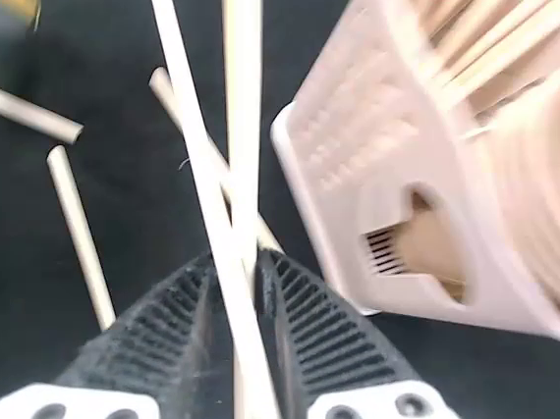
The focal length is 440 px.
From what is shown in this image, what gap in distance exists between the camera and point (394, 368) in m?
0.089

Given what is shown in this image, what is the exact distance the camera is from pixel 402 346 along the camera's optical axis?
0.943 feet

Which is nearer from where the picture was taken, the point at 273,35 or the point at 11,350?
the point at 11,350

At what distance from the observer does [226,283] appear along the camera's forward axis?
0.125m

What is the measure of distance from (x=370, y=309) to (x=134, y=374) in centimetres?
21.1

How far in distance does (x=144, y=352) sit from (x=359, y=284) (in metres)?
0.189

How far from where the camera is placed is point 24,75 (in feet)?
0.838

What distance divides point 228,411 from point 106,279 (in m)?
0.100

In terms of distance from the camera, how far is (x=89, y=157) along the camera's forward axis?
0.257m

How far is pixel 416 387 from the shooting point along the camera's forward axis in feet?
0.264

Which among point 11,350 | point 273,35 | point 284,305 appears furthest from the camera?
point 273,35

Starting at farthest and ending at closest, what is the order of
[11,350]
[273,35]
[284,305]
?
[273,35] > [11,350] > [284,305]

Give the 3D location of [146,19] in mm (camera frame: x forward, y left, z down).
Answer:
(280, 85, -121)

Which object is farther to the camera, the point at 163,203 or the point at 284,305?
the point at 163,203

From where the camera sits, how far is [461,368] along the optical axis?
29.5 cm

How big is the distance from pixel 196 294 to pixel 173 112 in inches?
7.44

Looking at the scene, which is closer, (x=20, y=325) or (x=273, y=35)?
(x=20, y=325)

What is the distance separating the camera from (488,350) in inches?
11.90

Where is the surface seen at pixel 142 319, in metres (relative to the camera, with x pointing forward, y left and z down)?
(0.097, 0.030, 0.024)

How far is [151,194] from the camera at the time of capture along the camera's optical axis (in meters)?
0.262

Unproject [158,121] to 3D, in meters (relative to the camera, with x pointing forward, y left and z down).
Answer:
(0.271, 0.074, -0.054)

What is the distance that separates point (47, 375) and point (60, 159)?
11.7 centimetres

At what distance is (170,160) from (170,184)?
0.015m
